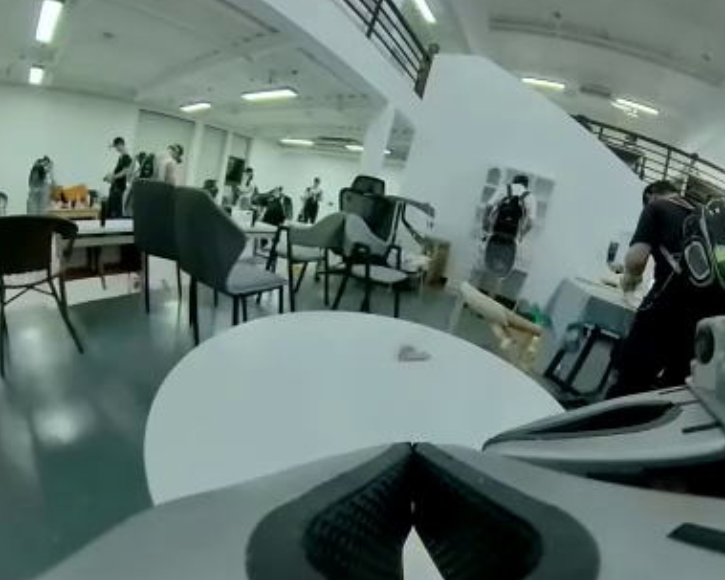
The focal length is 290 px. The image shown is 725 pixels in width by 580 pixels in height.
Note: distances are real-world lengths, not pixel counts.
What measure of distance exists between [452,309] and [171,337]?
8.899ft

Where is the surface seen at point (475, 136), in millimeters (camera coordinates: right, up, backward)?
(1676, 2401, -3987)

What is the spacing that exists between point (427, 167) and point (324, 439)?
4.828 metres

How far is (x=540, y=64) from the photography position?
575.9 cm

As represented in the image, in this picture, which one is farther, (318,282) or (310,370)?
(318,282)

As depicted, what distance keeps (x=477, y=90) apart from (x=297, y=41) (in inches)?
113.48

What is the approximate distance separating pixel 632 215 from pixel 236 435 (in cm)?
497.3

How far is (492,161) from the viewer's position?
387.8 cm

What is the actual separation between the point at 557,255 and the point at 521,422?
4.182 metres

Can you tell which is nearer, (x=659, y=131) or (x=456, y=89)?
(x=456, y=89)

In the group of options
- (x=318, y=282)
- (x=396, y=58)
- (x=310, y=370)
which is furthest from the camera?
(x=396, y=58)

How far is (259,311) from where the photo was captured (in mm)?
2175

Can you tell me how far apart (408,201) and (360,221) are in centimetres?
135.5

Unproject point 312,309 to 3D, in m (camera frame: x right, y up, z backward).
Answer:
(-0.415, -0.157, -2.424)

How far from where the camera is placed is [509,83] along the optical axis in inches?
142.29

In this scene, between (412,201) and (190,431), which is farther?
(412,201)

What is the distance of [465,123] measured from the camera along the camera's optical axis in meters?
4.048

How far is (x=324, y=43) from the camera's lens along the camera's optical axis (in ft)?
8.237

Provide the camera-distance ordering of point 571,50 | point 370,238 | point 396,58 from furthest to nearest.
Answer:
point 571,50, point 396,58, point 370,238

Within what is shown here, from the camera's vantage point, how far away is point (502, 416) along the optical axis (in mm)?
327

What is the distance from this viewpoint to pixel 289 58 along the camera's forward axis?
3447 millimetres

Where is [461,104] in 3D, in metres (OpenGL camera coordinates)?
(1.503, 3.015, -4.050)

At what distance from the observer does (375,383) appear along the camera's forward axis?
359 mm
